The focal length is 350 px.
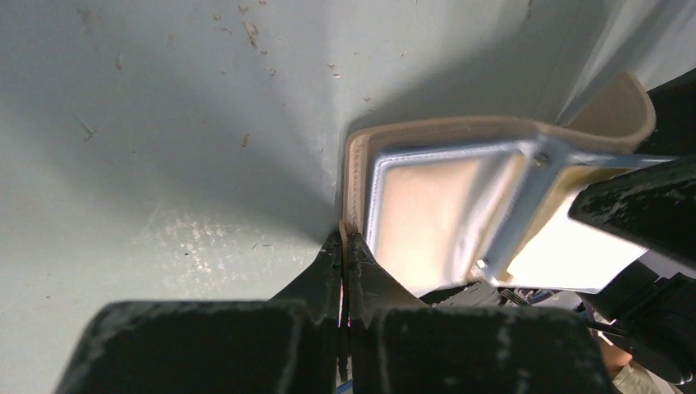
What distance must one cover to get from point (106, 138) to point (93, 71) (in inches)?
0.61

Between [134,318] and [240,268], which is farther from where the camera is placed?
[240,268]

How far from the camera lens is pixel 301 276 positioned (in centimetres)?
9.8

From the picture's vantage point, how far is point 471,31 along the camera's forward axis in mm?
116

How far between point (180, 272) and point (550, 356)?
11.6 centimetres

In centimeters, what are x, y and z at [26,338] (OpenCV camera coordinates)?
(-9.6, 4.2, 10.4)

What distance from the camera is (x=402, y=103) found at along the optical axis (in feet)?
0.40

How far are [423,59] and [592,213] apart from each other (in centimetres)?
8.4

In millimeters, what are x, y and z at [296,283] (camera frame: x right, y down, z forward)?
(-14, 22, 92)

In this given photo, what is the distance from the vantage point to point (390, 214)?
146 millimetres

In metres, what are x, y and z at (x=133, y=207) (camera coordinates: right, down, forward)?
(-0.059, 0.003, 0.095)

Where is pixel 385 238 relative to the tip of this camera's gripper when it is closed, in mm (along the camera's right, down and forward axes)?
(17, -1, 6)

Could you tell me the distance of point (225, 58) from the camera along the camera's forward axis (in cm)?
8.3

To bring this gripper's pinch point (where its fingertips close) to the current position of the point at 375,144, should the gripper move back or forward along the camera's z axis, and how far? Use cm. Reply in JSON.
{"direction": "back", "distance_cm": 2.7}

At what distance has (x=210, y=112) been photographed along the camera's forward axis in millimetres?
89

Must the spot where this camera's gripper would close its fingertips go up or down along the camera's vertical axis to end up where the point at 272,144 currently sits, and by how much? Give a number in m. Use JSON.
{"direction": "up", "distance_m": 0.035}

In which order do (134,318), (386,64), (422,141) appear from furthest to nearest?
(422,141), (386,64), (134,318)

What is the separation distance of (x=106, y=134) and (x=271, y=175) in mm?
45

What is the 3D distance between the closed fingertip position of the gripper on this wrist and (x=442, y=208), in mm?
45

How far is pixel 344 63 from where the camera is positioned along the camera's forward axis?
0.327 ft

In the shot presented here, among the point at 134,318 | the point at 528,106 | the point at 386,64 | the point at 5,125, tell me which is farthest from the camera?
the point at 528,106

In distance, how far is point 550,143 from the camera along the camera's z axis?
5.31 inches

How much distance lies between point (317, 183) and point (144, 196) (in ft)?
0.17

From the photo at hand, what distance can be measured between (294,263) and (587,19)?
0.16m

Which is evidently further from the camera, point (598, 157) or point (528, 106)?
point (528, 106)

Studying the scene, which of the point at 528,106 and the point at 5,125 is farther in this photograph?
the point at 528,106

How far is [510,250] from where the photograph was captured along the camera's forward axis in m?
0.17
